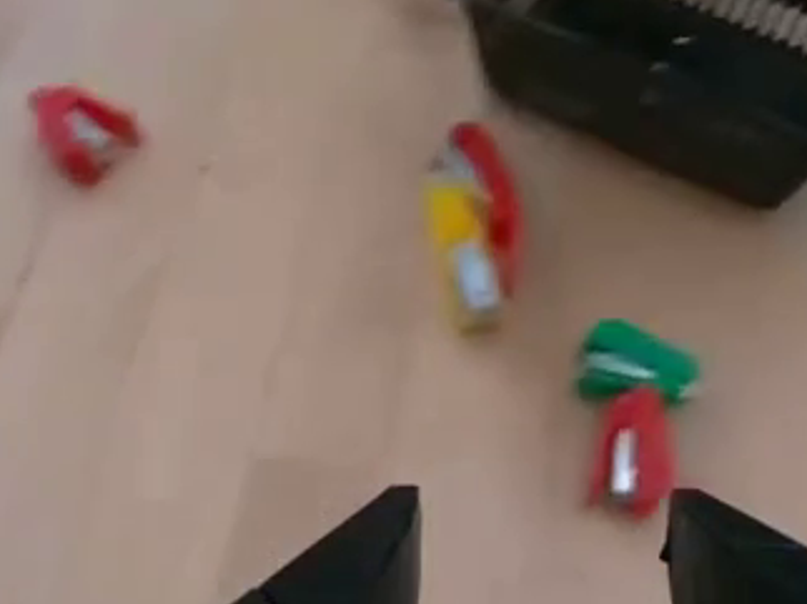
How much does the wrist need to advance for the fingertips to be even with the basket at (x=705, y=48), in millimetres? Roughly 287mm
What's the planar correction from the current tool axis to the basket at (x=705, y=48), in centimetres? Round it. 9cm right; 7cm up
